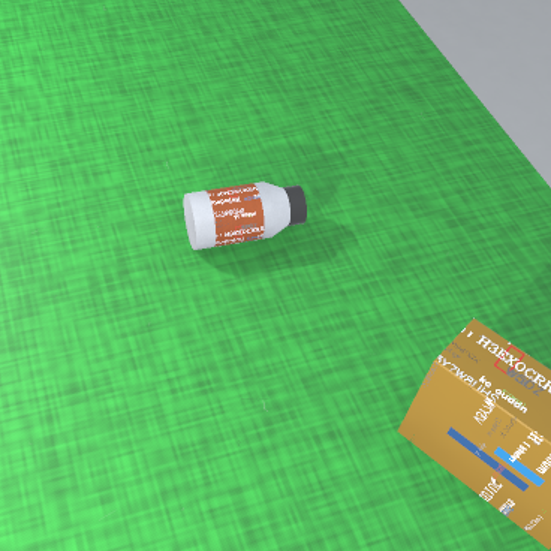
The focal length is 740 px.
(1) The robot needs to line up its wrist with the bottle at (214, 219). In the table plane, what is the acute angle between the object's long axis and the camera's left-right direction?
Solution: 17 degrees
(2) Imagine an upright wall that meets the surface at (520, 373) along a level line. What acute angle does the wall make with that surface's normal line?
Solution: 0 degrees
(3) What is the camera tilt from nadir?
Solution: 39 degrees
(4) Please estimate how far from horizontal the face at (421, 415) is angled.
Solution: 90 degrees
